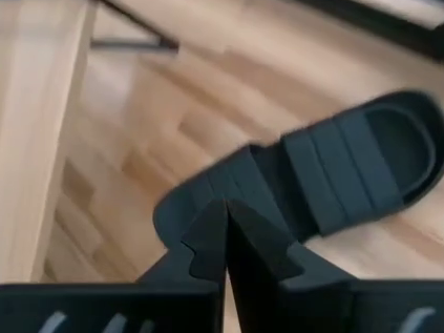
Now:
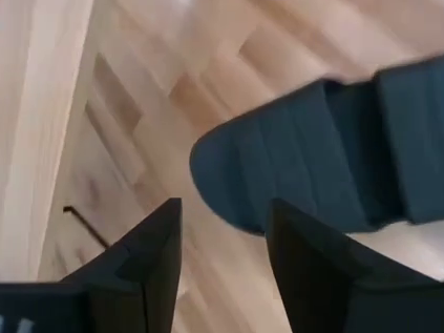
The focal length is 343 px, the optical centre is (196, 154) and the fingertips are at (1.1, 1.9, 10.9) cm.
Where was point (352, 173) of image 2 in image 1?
[279, 207]
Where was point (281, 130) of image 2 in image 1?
[227, 184]
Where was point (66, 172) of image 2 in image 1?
[44, 240]
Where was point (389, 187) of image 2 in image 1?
[304, 214]
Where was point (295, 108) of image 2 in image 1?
[232, 166]
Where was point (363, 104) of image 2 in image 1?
[277, 160]
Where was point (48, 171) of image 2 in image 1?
[27, 240]
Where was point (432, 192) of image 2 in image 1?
[330, 212]
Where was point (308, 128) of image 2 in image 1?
[245, 180]
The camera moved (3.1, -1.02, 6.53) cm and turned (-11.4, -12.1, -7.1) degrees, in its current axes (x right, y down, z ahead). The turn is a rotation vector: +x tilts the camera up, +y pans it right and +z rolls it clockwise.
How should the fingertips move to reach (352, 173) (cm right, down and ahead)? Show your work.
Same point in image 1: (279, 207)
Lens distortion: small, but the shift is too small to rely on once the turn is undone
Depth ≈ 18.1 cm
Right of the camera = (x - centre x) × depth / focal length = (352 - 196) × 18.1 / 343 = 8.2 cm
Down from the camera = (y - centre y) × depth / focal length = (173 - 154) × 18.1 / 343 = 1.0 cm
Offset = (right, down, depth) - fingertips = (8.2, 1.0, 18.1) - (1.1, 1.9, 10.9) = (7.1, -0.9, 7.2) cm
Would closing now pinch that exact spot? no
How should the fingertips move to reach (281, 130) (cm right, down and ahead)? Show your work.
Same point in image 1: (227, 184)
Lens distortion: small, but the shift is too small to rely on once the turn is undone
Depth ≈ 20.6 cm
Right of the camera = (x - centre x) × depth / focal length = (281 - 196) × 20.6 / 343 = 5.1 cm
Down from the camera = (y - centre y) × depth / focal length = (130 - 154) × 20.6 / 343 = -1.4 cm
Offset = (right, down, depth) - fingertips = (5.1, -1.4, 20.6) - (1.1, 1.9, 10.9) = (4.0, -3.3, 9.7) cm
Would closing now pinch that exact spot? no
